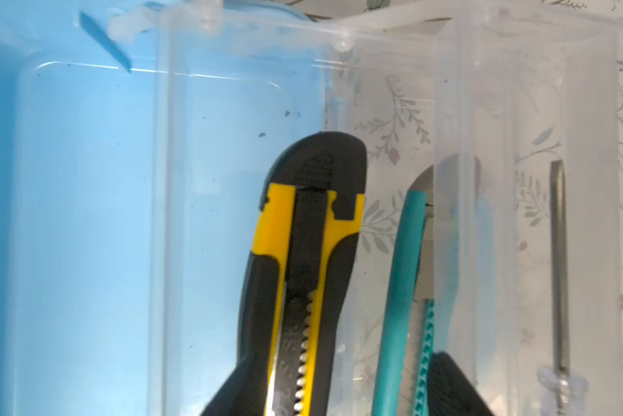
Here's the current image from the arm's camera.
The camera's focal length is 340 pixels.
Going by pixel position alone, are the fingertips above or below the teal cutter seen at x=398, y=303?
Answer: below
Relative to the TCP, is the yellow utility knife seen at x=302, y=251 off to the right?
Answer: no
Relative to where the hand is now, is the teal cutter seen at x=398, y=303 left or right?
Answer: right
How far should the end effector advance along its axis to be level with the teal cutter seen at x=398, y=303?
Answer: roughly 0.037 meters
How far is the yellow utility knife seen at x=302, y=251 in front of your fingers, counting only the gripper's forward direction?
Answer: roughly 0.034 meters
